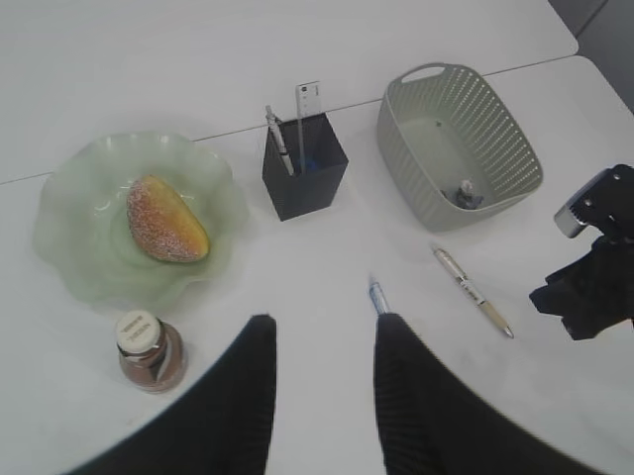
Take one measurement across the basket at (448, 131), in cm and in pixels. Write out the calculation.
Real size ≈ 17.8 cm
Edges: (392, 178), (507, 111)
Size in the image = √((507 − 392)² + (178 − 111)²) = 133 px
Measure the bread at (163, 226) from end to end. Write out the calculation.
Real size ≈ 10.8 cm
Edges: (133, 185), (189, 262)
Size in the image = √((189 − 133)² + (262 − 185)²) = 95 px
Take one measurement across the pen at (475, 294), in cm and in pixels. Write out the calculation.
Real size ≈ 15.0 cm
Edges: (432, 244), (512, 337)
Size in the image = √((512 − 432)² + (337 − 244)²) = 123 px
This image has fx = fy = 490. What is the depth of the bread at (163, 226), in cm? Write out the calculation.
Distance from the camera = focal length × real size / size in the image = 490 × 10.8 / 95 = 55.7 cm
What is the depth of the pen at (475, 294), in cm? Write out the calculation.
Distance from the camera = focal length × real size / size in the image = 490 × 15.0 / 123 = 59.8 cm
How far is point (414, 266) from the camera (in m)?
0.633
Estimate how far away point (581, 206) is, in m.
0.404
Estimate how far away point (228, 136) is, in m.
0.675
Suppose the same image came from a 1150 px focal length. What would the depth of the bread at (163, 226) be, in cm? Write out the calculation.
Distance from the camera = focal length × real size / size in the image = 1150 × 10.8 / 95 = 130.7 cm
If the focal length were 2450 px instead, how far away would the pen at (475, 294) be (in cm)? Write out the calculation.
Distance from the camera = focal length × real size / size in the image = 2450 × 15.0 / 123 = 298.8 cm
